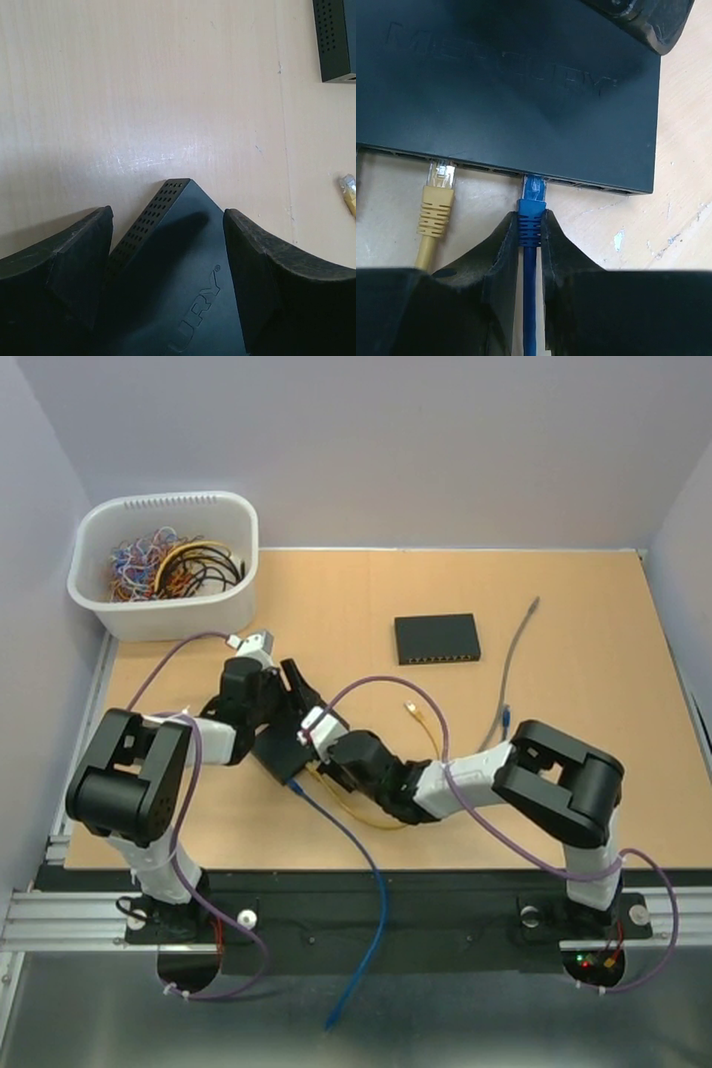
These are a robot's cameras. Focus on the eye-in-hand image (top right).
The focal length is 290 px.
The z-distance from the camera to the blue plug @ x=532, y=194 is 14.2 centimeters.
The distance from the camera to pixel x=377, y=236 is 13.8 centimeters.
The depth of the black network switch @ x=487, y=97 is 13.6 centimeters.
The range from the camera to pixel x=378, y=237 is 13.9 centimeters.
The real-world distance between the black network switch @ x=487, y=97 and the blue plug @ x=532, y=194 is approximately 5.0 centimeters.
